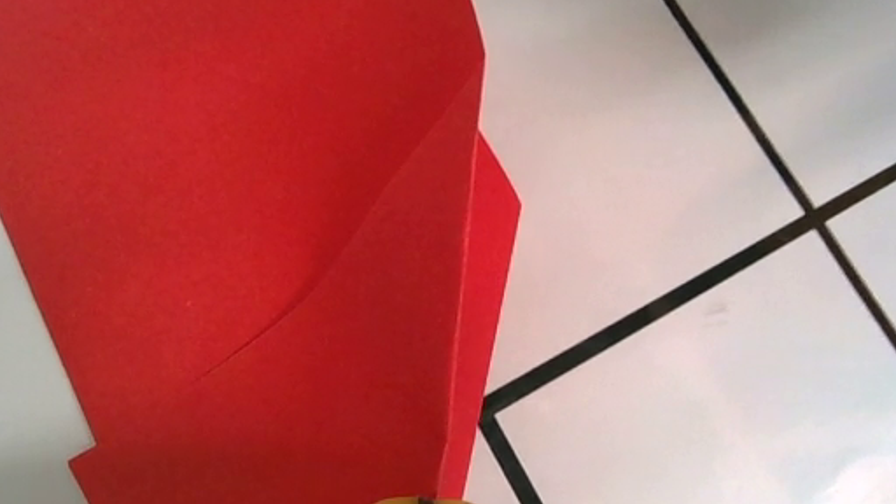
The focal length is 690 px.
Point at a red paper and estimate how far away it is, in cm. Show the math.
Position in the image: (212, 62)
Opposite edges: (29, 279), (476, 122)
Span in the image = sqrt((476 - 29)**2 + (279 - 122)**2) = 474 px
Physical span ~ 9.4 cm
Depth = focal length * physical span / span in the image = 690 * 9.4 / 474 = 13.7 cm
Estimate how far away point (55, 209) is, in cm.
12.7
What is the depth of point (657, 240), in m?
0.16
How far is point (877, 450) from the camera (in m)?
0.15
